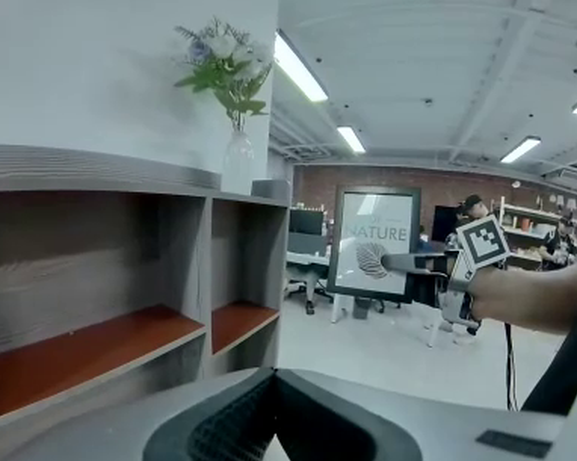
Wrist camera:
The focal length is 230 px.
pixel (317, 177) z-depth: 198.9 in.
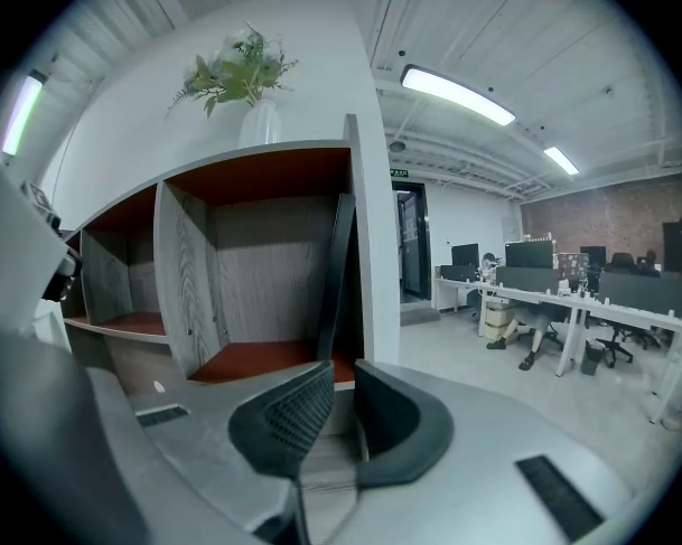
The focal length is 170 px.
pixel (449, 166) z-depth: 99.3 in.
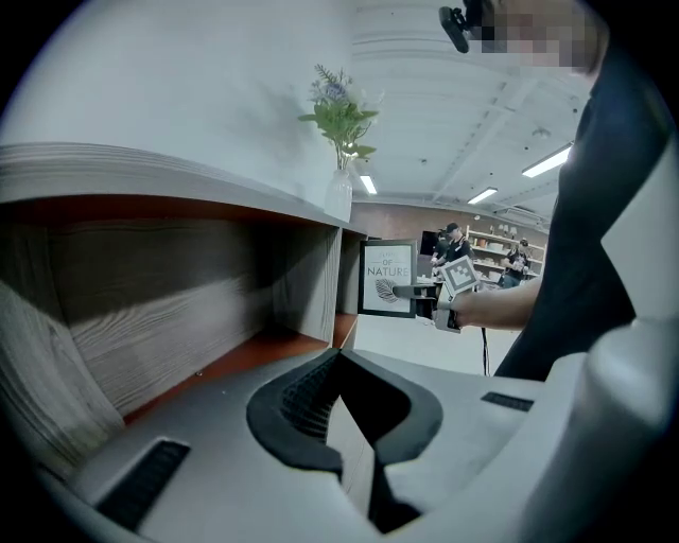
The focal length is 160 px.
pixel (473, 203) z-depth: 140.5 in.
